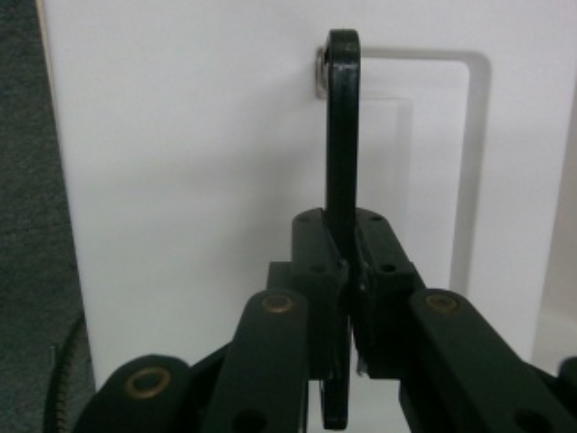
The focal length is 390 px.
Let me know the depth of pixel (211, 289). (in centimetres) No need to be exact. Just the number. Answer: 19
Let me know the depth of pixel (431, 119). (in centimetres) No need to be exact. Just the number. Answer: 18
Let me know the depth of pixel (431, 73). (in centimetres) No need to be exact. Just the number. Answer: 18
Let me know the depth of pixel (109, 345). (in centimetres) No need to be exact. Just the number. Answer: 19
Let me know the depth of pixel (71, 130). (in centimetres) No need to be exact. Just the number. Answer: 16
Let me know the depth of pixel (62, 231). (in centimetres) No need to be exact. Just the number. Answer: 94
